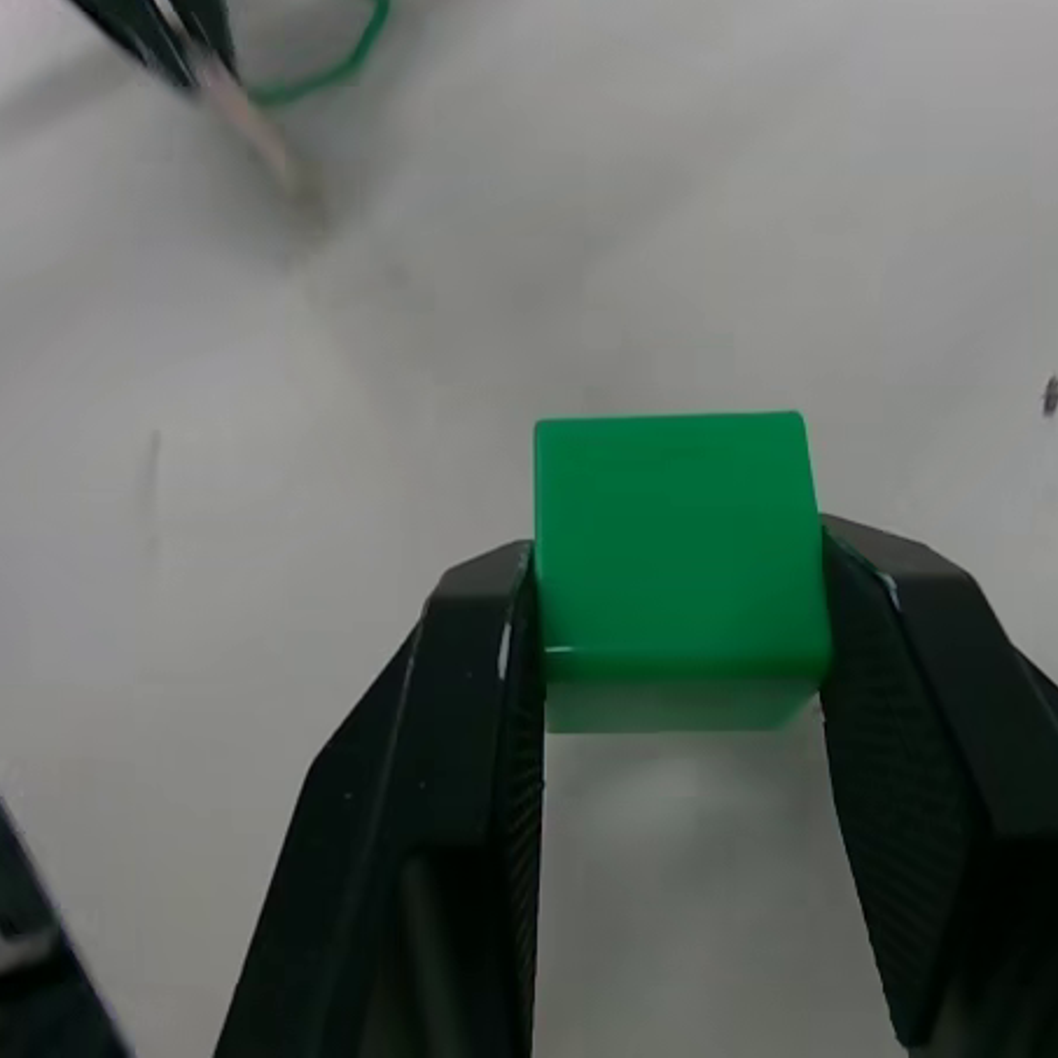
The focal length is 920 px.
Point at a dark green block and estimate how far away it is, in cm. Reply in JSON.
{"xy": [676, 564], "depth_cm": 8.7}
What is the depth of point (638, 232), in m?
0.171
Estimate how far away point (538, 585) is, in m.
0.086
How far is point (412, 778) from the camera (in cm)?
6.2
